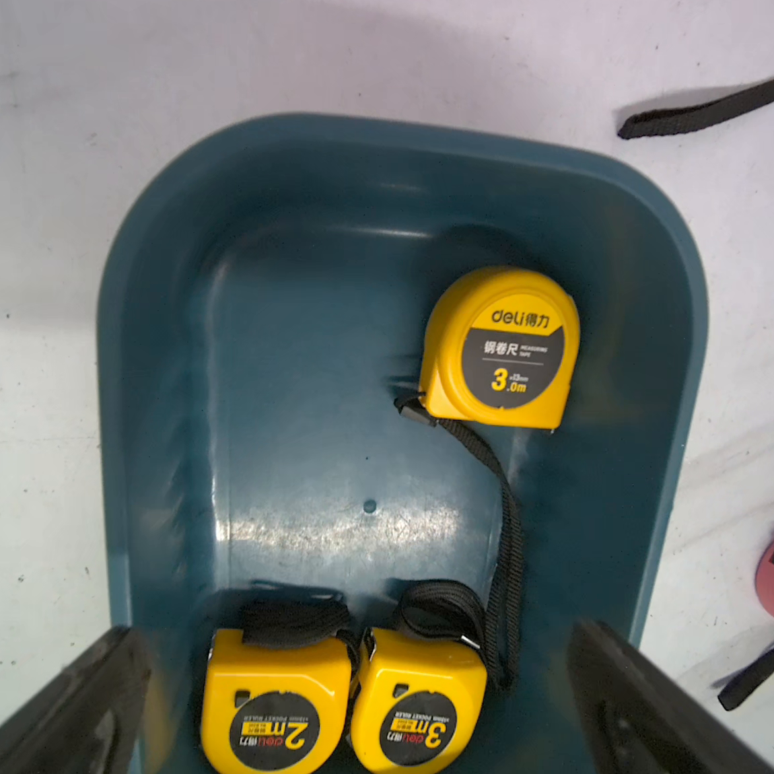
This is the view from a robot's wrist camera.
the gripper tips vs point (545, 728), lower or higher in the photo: Higher.
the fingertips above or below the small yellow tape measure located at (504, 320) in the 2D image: Below.
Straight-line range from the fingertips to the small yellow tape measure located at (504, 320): 4.3 inches.
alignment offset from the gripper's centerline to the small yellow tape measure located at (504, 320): 2.2 inches right, then 1.4 inches up.
